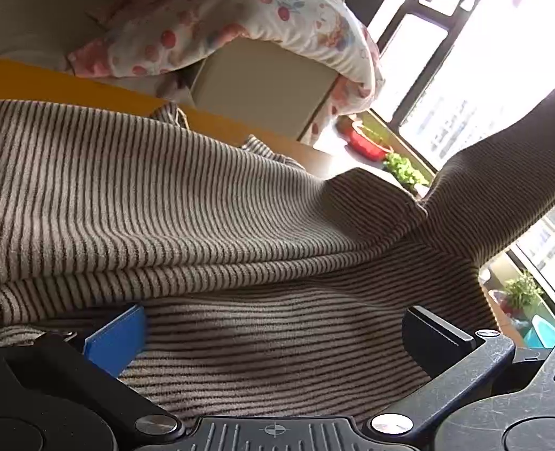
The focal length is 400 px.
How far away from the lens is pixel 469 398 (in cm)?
7.4

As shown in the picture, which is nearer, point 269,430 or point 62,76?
point 269,430

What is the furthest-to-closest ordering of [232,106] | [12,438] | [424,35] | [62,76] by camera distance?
[424,35]
[232,106]
[62,76]
[12,438]

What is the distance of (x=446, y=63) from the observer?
8.700 feet

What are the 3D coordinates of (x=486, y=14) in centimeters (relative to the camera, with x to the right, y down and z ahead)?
(151.7, -150.4, 229.9)

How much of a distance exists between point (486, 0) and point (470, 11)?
163 mm

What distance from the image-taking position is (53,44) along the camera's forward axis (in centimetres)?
51.5

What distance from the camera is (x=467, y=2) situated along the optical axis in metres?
2.374

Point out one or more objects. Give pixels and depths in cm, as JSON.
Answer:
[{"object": "flowery cloth", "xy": [251, 9], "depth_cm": 49.6}]

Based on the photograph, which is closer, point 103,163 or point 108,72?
point 103,163

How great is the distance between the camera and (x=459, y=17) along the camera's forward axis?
2480 mm

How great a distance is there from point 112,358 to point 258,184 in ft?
0.483

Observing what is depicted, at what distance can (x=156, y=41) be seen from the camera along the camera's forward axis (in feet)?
1.655

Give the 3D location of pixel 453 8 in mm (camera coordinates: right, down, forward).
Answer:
(1331, -1615, 2480)

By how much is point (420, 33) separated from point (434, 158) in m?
1.090

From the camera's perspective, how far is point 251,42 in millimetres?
559

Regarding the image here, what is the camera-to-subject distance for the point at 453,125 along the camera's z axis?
262.9cm

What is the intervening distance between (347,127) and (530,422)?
9.750ft
